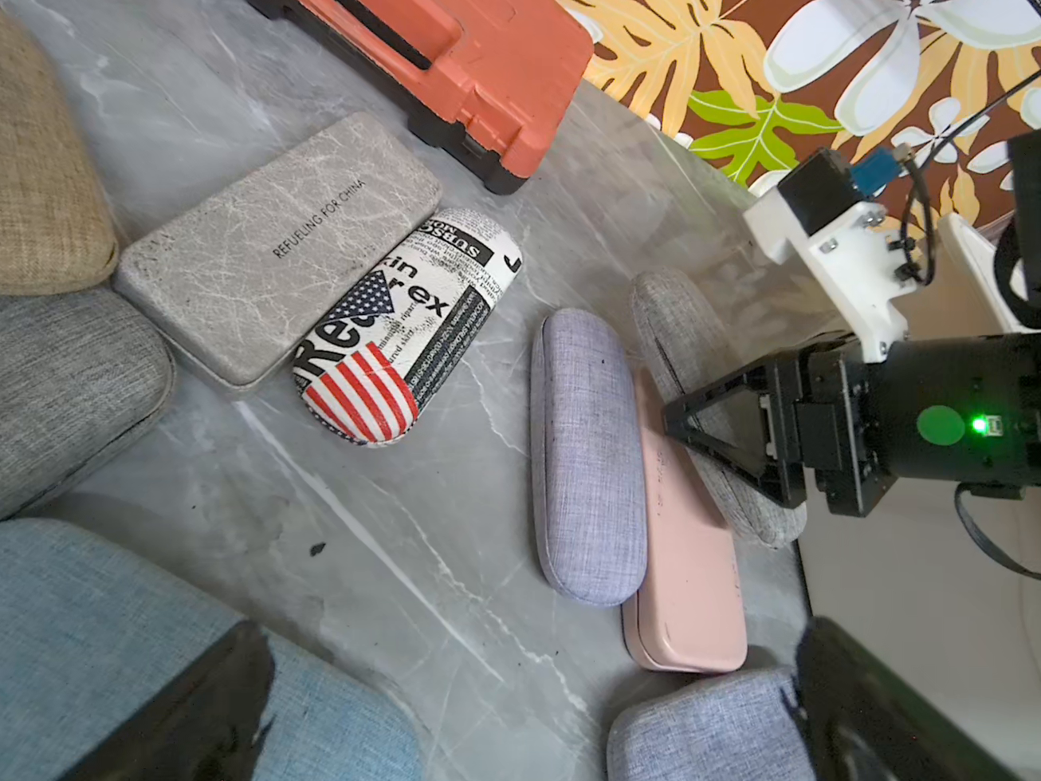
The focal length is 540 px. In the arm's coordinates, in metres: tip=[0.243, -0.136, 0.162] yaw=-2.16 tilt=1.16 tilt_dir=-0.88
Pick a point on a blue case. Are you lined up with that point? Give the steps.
Blue case: at (17, 656)
Where the gripper would land, going straight down: (332, 695)
Error right in the image ~ -0.085 m
Error up in the image ~ 0.006 m
Image right, in the arm's axes = (cos(yaw), sin(yaw)) = (cos(-2.16), sin(-2.16)) = (-0.556, -0.831)
Image up, in the arm's axes = (-sin(yaw), cos(yaw)) = (0.831, -0.556)
Move = error right * image right + error up * image up = -0.085 * (-0.556, -0.831) + 0.006 * (0.831, -0.556) = (0.052, 0.067) m
New position = tip + move = (0.243, -0.136) + (0.052, 0.067) = (0.295, -0.069) m
Length of the move = sqrt(0.052**2 + 0.067**2) = 0.085 m
Lined up (within 0.02 m)? 0.085 >= 0.02, so no
